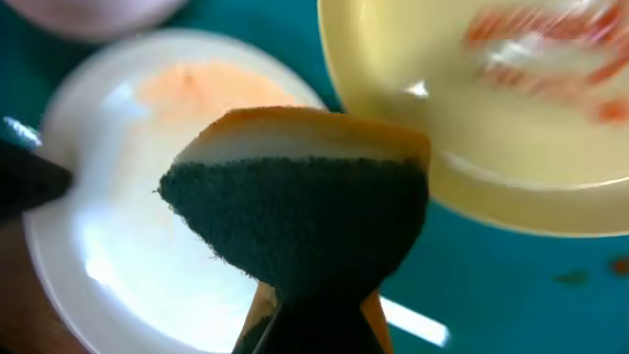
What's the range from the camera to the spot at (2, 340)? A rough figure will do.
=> About 30 cm.
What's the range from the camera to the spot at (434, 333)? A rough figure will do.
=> About 18 cm.
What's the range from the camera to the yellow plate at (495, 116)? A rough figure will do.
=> About 14 cm.
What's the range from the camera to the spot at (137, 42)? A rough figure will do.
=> About 18 cm.
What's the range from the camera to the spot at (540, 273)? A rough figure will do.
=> About 15 cm.
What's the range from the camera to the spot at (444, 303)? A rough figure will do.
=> About 17 cm.
